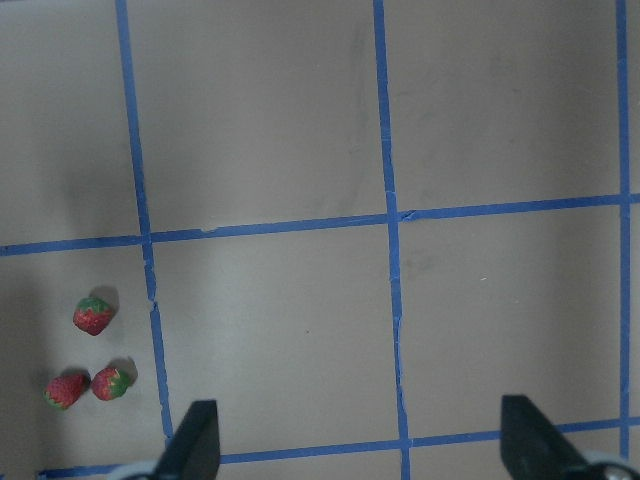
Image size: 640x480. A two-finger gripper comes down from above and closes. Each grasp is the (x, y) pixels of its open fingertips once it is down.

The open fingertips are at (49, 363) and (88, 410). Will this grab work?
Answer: Yes

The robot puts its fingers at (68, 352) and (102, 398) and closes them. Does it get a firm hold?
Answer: No

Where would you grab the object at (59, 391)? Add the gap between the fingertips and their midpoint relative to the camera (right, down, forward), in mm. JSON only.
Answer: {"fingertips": [[53, 365], [88, 404]], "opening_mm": 52, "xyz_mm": [-250, 143, 461]}

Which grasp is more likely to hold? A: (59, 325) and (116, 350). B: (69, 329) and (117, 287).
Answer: B

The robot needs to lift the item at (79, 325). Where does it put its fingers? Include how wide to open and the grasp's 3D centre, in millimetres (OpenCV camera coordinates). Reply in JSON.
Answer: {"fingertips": [[82, 288], [113, 337]], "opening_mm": 57, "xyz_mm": [-219, 70, 455]}

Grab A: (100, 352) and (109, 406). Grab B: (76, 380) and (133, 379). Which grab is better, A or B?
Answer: A

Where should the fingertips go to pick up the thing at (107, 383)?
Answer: [[110, 355], [117, 401]]

